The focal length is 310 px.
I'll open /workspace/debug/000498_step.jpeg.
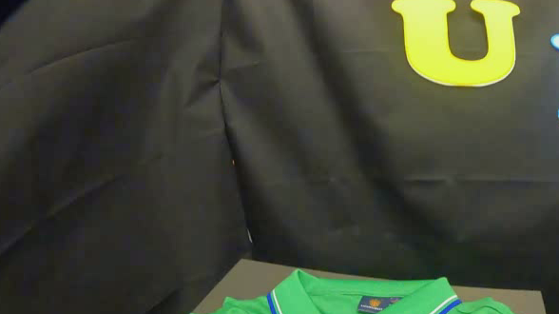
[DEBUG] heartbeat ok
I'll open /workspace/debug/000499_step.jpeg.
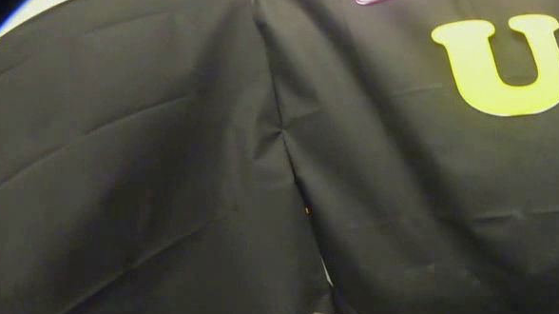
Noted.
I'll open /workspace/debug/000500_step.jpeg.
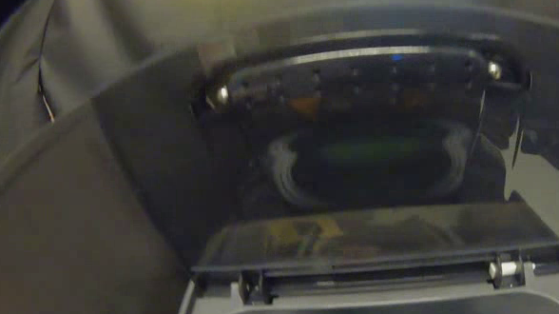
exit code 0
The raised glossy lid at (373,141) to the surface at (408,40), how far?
2.9in
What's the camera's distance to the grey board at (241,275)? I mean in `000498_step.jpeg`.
14.7in
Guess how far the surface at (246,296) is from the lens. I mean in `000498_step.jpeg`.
12.8in
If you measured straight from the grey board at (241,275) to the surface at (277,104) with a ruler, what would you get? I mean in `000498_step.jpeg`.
21.3in
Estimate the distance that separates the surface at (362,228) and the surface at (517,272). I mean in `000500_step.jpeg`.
5.4in
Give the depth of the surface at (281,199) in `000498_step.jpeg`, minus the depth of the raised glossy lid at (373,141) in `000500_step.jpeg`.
26.3in
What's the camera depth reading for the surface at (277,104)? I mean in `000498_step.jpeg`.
31.7in
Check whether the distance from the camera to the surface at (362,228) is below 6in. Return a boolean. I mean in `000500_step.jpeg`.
false
